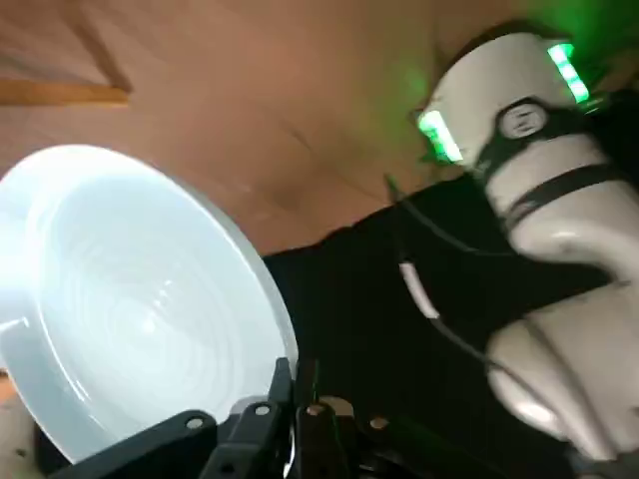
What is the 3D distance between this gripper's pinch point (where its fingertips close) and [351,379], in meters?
0.56

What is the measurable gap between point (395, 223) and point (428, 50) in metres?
0.33

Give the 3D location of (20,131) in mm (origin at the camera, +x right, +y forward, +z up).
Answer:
(-326, 416, 119)

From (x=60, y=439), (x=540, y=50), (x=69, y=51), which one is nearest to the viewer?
(x=60, y=439)

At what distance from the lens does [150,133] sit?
0.45m

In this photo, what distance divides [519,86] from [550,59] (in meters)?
0.06

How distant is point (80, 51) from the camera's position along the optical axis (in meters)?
0.36

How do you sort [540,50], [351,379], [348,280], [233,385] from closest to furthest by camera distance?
[233,385], [540,50], [351,379], [348,280]

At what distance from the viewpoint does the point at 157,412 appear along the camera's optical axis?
20.3 cm

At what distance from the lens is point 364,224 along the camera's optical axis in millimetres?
738

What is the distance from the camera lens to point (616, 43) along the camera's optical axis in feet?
1.59

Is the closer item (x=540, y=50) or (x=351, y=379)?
(x=540, y=50)

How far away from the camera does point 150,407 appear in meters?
0.20

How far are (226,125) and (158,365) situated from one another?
34.2cm

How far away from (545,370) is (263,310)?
292mm

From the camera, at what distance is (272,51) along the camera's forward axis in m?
0.40

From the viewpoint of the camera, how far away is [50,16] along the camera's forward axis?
327mm

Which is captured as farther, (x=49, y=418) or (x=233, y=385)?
(x=49, y=418)

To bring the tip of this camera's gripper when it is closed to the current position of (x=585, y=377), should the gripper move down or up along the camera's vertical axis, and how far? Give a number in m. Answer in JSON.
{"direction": "down", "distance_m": 0.056}

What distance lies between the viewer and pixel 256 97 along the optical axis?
1.450 ft

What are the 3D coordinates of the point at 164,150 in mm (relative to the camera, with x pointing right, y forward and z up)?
(-196, 481, 114)

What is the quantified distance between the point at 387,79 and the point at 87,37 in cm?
31.2

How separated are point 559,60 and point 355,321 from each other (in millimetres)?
488

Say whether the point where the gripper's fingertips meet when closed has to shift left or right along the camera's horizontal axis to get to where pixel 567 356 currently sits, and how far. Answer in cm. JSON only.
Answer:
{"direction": "right", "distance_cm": 21.5}

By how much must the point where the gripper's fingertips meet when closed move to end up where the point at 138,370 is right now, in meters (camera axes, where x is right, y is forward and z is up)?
(-0.089, 0.050, -0.015)

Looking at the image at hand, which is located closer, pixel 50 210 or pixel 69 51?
pixel 50 210

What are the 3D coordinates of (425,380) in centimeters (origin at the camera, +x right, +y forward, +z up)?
(16.4, 60.3, -21.9)
